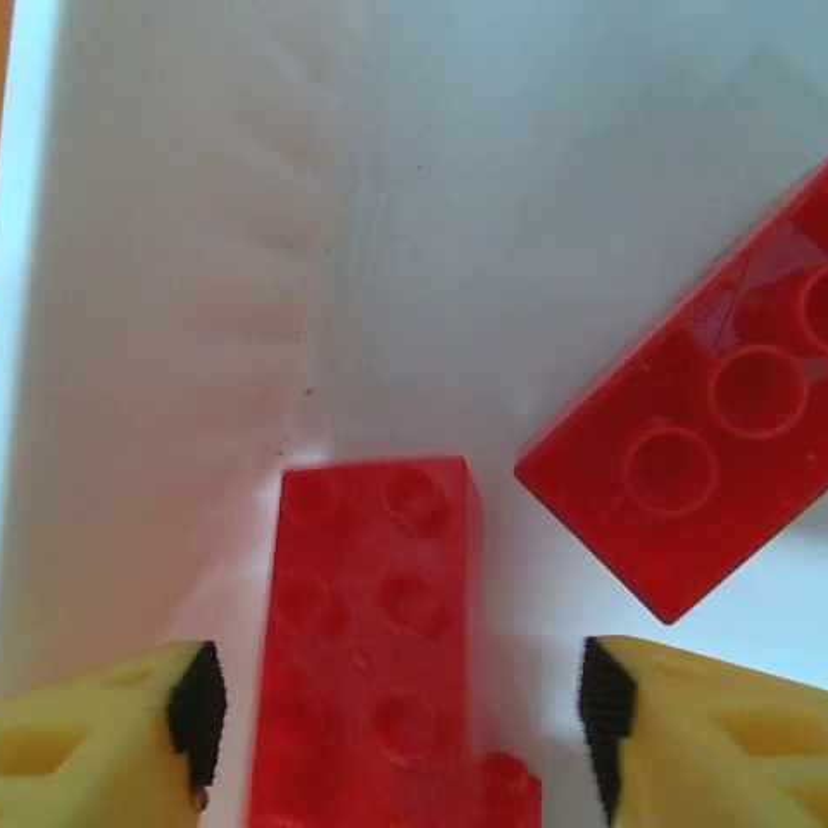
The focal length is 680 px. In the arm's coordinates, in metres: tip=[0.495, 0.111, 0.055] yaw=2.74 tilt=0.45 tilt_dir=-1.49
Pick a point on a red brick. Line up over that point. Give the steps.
Red brick: pixel (375, 639)
Going straight down, the gripper lands at: (405, 665)
Error right in the picture ≈ -0.005 m
Error up in the picture ≈ 0.003 m
Picture right, in the arm's axes = (cos(yaw), sin(yaw)) = (cos(2.74), sin(2.74)) = (-0.920, 0.391)
Picture up, in the arm's axes = (-sin(yaw), cos(yaw)) = (-0.391, -0.920)
Move = error right × picture right + error up × picture up = -0.005 × (-0.920, 0.391) + 0.003 × (-0.391, -0.920) = (0.003, -0.005) m
Target = tip + move = (0.495, 0.111) + (0.003, -0.005) = (0.498, 0.106) m
Length of the move = √(0.003² + (-0.005)²) = 0.006 m
Lined up before the move (within 0.02 m)? 0.006 < 0.02, so yes
